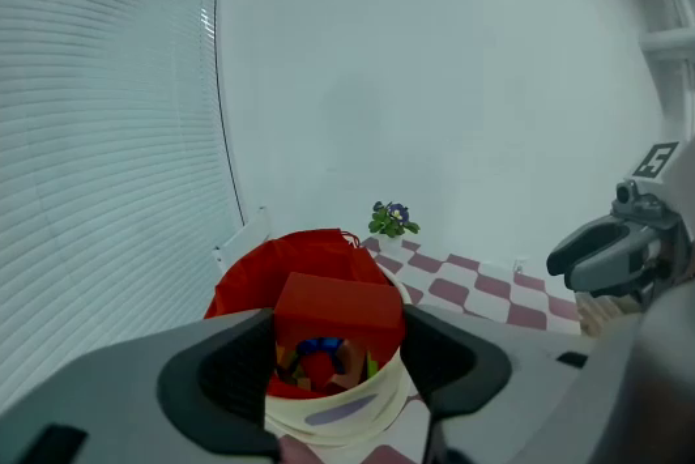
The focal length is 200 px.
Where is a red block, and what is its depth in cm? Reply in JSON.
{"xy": [361, 313], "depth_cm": 8.2}
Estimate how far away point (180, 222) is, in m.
0.445
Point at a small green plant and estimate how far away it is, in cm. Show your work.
Location: (391, 220)
Opposite edges: (372, 215), (418, 226)
Span in the image = √((418 − 372)² + (226 − 215)²) = 47 px
Actual span ≈ 12.7 cm
Depth = focal length × actual span / span in the image = 200 × 12.7 / 47 = 54.0 cm
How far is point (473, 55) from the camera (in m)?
0.546
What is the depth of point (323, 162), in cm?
85.8
